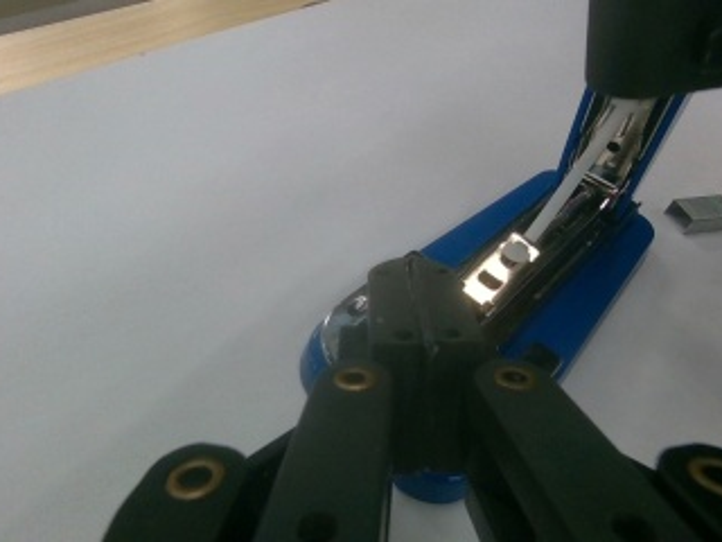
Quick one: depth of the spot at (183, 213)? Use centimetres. ~17.0 centimetres.
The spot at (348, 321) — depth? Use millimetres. ~113 millimetres.
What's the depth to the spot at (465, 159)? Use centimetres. ~20.9 centimetres.
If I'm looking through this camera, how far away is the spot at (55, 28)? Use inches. ~11.3 inches.
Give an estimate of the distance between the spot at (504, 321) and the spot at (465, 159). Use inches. ~4.6 inches.
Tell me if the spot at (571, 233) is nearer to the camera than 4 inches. No.
